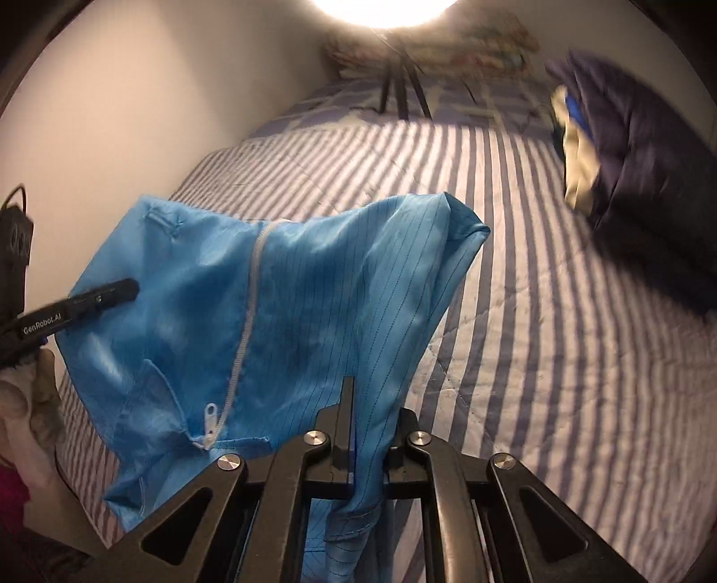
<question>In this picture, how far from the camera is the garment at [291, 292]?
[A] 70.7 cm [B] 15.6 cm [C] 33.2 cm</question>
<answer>B</answer>
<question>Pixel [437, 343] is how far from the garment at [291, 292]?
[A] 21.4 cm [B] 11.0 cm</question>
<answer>B</answer>
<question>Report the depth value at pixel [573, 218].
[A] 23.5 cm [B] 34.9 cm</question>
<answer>A</answer>
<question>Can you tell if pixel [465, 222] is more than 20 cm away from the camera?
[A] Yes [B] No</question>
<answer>B</answer>
